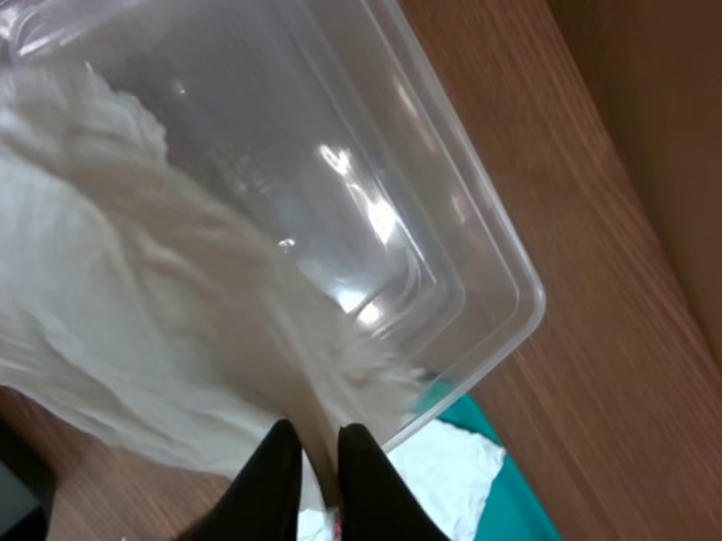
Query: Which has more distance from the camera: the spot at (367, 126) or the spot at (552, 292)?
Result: spot at (552, 292)
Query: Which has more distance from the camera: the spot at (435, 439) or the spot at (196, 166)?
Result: spot at (435, 439)
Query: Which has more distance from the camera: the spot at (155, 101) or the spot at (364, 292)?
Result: spot at (364, 292)
